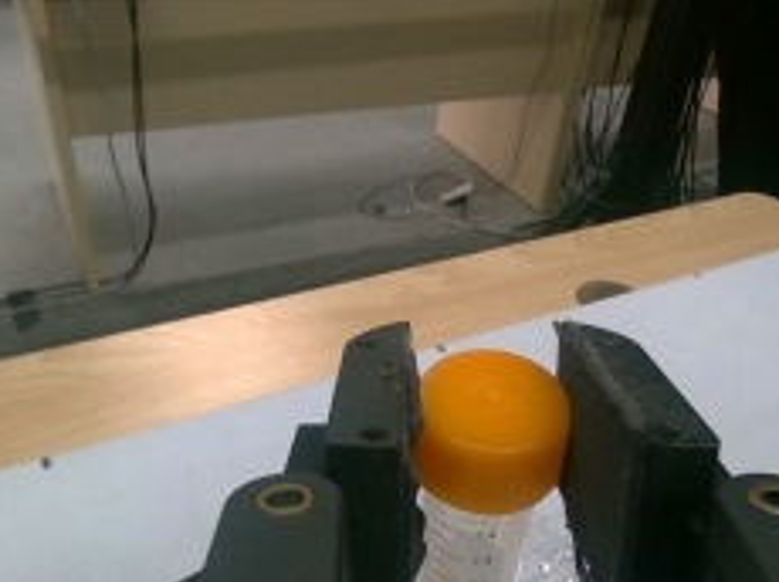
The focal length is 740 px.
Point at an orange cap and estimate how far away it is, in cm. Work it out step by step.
Location: (492, 397)
Edge pixels: (488, 513), (498, 354)
Apparent span = √((498 - 488)² + (513 - 354)²) = 159 px
Physical span ≈ 2.2 cm
Distance from the camera = focal length × physical span / apparent span = 740 × 2.2 / 159 = 10.2 cm
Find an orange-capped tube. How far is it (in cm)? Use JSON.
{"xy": [492, 444], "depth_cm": 9.4}
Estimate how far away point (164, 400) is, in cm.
38.0
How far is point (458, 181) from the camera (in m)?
2.146
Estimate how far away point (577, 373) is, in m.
0.098
